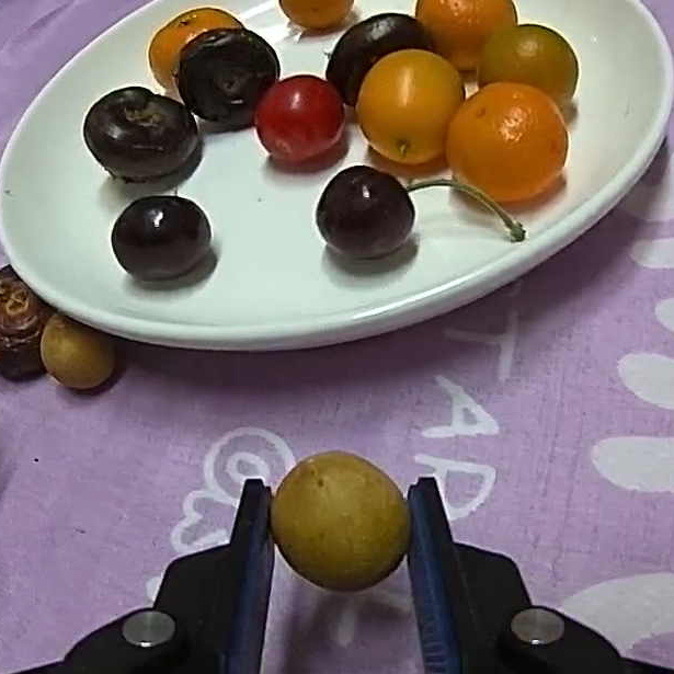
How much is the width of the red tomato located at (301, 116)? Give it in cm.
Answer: 3.1 cm
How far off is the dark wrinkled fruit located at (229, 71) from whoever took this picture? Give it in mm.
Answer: 243 mm
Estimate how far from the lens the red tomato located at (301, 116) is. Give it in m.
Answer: 0.219 m
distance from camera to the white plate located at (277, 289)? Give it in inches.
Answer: 8.0 in
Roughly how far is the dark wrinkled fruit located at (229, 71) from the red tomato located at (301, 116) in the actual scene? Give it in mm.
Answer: 47 mm
